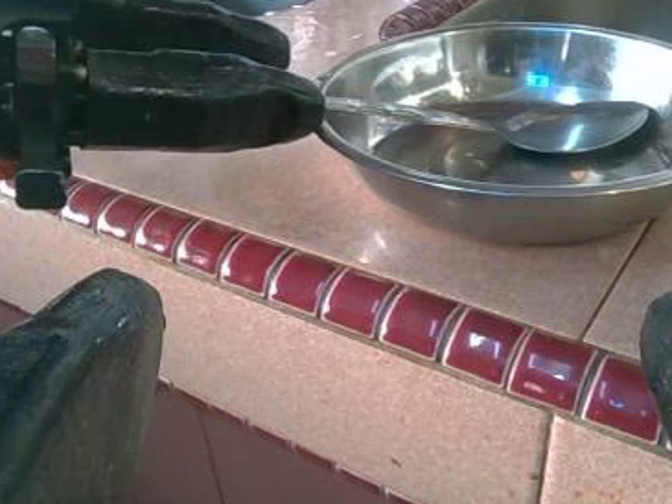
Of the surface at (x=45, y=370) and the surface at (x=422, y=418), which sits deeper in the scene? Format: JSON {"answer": "surface at (x=422, y=418)"}
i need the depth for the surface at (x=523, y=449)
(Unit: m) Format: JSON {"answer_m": 0.197}
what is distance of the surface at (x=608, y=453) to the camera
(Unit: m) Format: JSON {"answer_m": 0.180}
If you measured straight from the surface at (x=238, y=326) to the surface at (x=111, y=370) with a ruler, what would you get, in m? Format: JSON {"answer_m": 0.166}
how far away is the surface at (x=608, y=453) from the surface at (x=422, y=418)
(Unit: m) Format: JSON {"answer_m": 0.054}
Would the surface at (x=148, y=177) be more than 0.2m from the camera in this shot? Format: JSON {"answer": true}
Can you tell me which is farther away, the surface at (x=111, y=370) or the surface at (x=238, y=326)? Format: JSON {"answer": "surface at (x=238, y=326)"}
